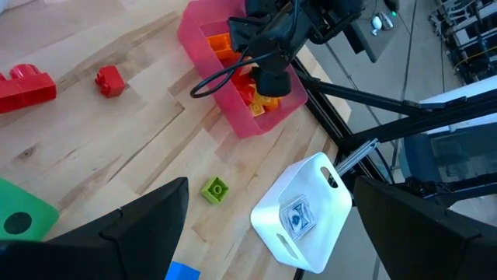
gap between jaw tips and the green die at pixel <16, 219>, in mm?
around 230 millimetres
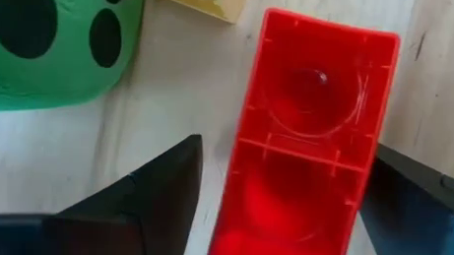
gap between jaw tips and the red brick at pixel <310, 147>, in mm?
around 26 millimetres
